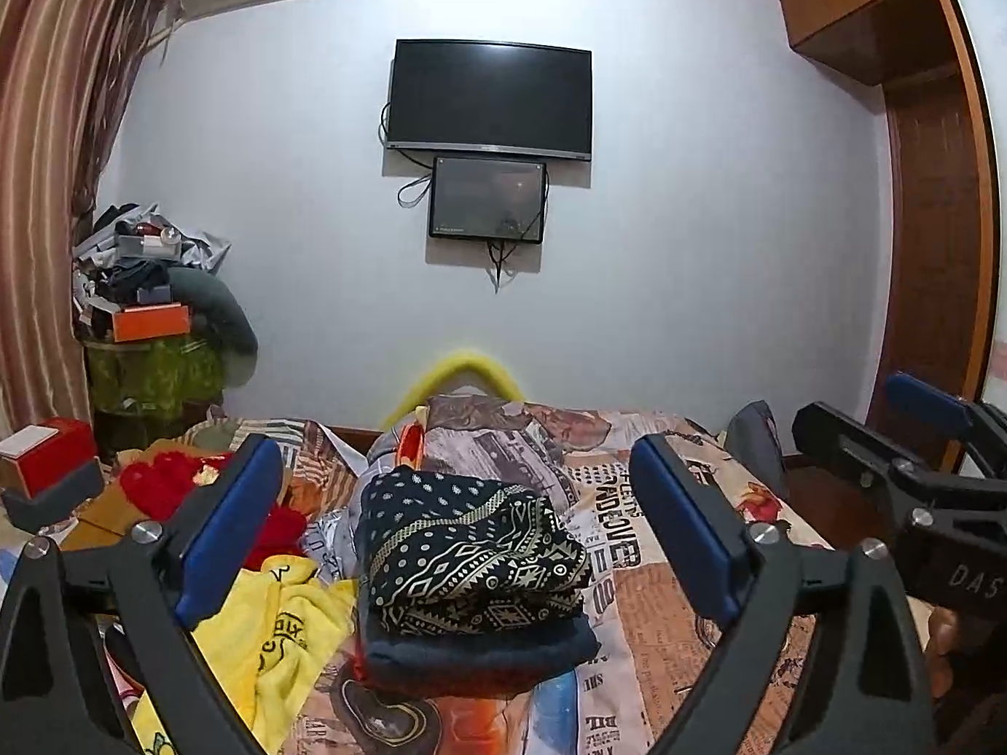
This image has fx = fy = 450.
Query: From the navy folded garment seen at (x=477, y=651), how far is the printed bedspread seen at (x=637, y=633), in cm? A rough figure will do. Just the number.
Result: 19
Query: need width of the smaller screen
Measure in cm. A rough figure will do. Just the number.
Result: 40
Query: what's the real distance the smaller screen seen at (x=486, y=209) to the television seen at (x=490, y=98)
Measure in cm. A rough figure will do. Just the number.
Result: 41
